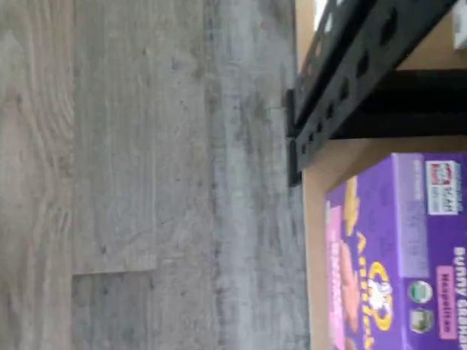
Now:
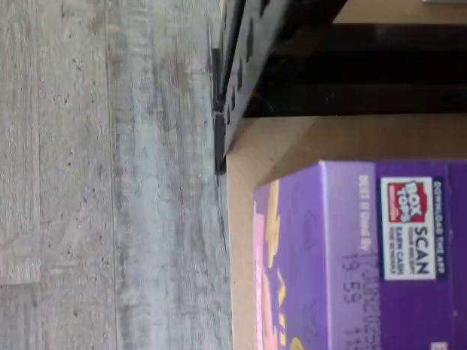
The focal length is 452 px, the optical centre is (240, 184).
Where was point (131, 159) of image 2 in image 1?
[223, 175]
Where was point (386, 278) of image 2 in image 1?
[430, 213]
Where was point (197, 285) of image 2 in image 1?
[275, 274]
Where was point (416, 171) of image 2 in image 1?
[445, 158]
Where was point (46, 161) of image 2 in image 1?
[160, 177]
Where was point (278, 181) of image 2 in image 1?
[356, 176]
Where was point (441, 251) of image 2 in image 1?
[460, 200]
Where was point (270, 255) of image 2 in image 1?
[349, 227]
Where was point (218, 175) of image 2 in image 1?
[291, 187]
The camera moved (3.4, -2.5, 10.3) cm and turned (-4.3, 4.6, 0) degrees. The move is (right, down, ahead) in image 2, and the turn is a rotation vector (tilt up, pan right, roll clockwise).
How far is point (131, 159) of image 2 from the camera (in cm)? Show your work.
Same point in image 1: (223, 175)
Lens distortion: small
Without the rotation = (223, 175) rotated by (4.3, -4.6, 0) degrees = (186, 141)
Disparity in x = 186 - 131 = 55 px
Pixels from centre = 186 - 240 = -54 px
Depth = (focal length * move right - pixels from centre * move ahead) / disparity = (452 * 3.4 - (-54) * 10.3) / 55 = (1536.8 - (-556.2)) / 55 = 2093 / 55 = 38.1 cm
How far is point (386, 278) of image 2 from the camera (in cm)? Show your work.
Same point in image 1: (430, 213)
Lens distortion: small
Without the rotation = (430, 213) rotated by (4.3, -4.6, 0) degrees = (388, 179)
Disparity in y = 179 - 278 = -99 px
Pixels from centre = 179 - 184 = -5 px
Depth = (focal length * move down - pixels from centre * move ahead) / disparity = (452 * (-2.5) - (-5) * 10.3) / (-99) = (-1130 - (-51.5)) / (-99) = -1078.5 / (-99) = 10.9 cm
